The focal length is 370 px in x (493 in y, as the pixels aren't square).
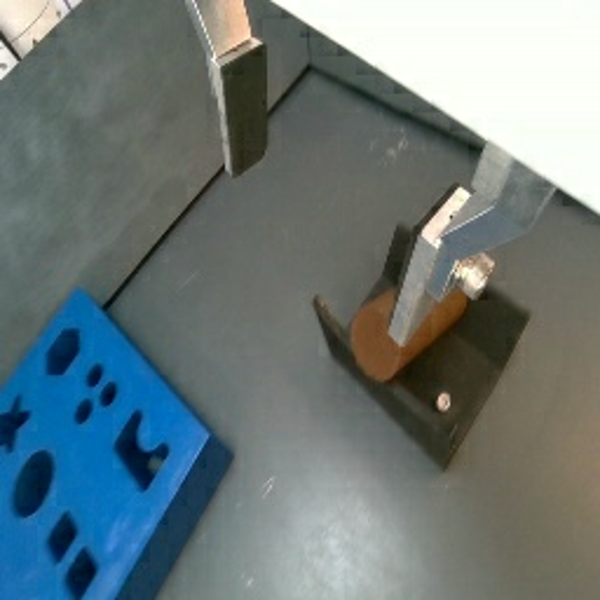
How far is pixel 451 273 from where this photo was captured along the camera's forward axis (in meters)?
0.105

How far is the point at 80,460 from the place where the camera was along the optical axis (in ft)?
1.037

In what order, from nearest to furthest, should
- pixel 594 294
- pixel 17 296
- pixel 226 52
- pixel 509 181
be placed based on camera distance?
pixel 509 181 → pixel 226 52 → pixel 594 294 → pixel 17 296

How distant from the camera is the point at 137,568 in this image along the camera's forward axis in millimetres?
272

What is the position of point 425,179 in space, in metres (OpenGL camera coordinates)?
(0.141, 0.099, -0.390)

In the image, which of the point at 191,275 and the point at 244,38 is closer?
the point at 244,38

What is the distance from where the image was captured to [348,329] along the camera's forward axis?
13.52 inches

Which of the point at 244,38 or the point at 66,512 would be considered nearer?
the point at 244,38

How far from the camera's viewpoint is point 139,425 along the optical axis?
0.328 metres

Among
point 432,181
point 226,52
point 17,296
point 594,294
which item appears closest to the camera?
point 226,52

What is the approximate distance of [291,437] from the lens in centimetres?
32.4

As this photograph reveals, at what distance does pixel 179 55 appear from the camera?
45.4 cm

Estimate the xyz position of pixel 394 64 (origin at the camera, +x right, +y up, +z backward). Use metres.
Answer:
(0.022, 0.038, -0.077)

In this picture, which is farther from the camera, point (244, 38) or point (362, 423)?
point (362, 423)

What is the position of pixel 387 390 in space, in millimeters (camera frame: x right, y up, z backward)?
(68, -47, -264)

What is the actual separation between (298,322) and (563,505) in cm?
23.3

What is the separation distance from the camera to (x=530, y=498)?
0.257 meters

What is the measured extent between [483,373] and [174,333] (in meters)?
0.306

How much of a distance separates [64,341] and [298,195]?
28.5 cm

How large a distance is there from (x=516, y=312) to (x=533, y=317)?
0.045m

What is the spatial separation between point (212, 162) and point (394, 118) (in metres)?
0.232

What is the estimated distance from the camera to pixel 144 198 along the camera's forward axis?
0.453 metres

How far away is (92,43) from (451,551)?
52.6 cm
